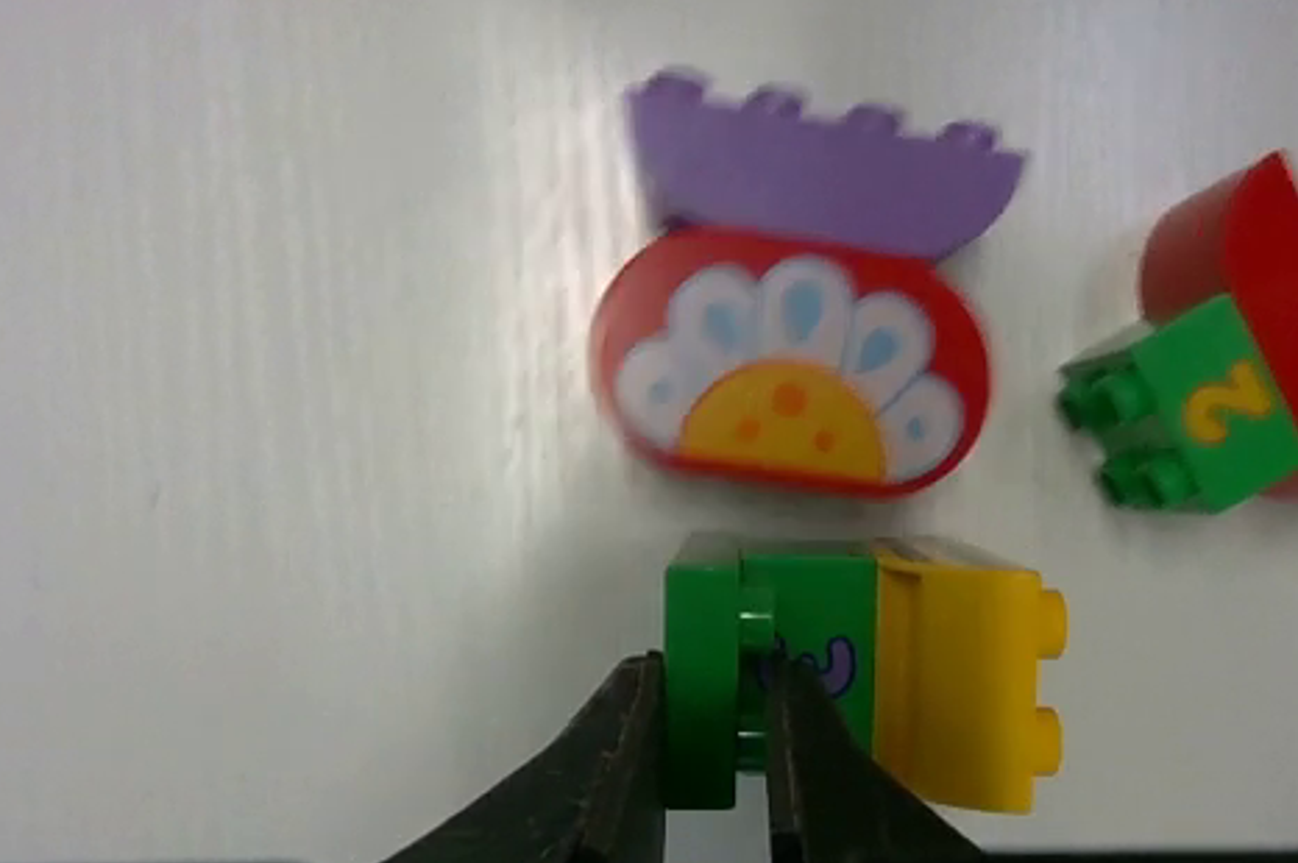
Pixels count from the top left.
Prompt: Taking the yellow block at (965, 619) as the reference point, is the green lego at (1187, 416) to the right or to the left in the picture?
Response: right

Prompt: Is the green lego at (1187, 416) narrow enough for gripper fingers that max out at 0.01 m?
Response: no

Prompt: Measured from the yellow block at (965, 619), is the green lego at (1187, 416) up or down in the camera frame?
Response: up

